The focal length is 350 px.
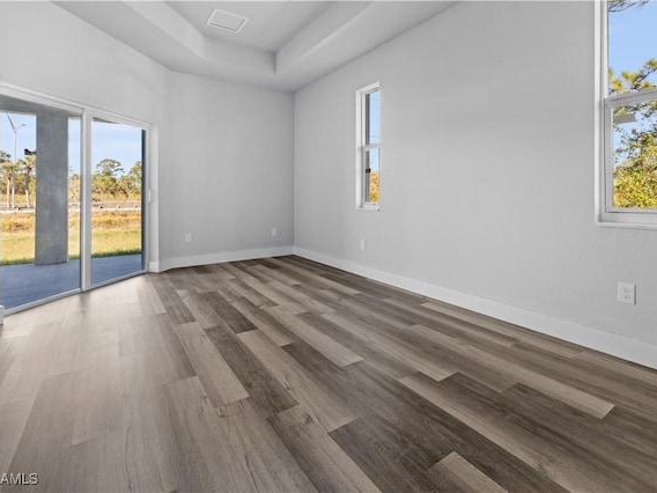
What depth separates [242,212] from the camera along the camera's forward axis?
550cm

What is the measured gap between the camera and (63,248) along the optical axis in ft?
11.5

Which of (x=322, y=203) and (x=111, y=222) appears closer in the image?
(x=111, y=222)

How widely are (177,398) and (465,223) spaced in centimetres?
261

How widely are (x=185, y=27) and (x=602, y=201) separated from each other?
14.3ft

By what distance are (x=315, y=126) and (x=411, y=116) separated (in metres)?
2.01

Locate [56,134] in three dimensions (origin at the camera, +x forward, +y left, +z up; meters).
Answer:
(3.37, 2.63, 1.08)

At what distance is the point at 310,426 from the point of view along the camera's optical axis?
59.2 inches

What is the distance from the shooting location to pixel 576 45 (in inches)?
91.0

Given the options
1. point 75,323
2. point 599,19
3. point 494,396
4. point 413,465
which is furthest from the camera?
point 75,323

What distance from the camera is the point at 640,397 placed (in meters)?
1.73

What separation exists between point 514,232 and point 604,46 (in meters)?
1.32

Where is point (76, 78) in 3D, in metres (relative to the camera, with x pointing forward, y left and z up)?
(3.40, 2.45, 1.64)

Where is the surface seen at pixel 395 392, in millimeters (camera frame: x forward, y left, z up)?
(1777, -339, -746)

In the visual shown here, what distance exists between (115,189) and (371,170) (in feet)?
10.1

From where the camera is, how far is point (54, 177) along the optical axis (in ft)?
11.1

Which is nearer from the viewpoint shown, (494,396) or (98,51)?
(494,396)

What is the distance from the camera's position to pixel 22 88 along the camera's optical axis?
2.92 metres

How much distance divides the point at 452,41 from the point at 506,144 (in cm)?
113

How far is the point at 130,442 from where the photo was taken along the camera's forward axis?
138cm

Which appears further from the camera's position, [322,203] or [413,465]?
[322,203]

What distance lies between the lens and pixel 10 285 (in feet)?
9.95

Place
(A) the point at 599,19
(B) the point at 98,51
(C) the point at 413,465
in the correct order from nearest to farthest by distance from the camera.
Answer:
1. (C) the point at 413,465
2. (A) the point at 599,19
3. (B) the point at 98,51
